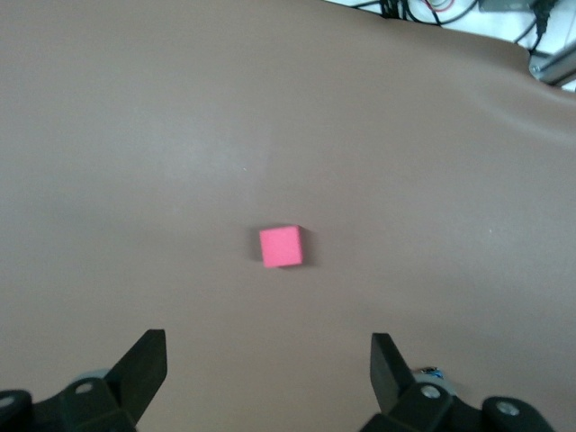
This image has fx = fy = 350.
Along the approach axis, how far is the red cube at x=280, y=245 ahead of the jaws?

39.4 cm

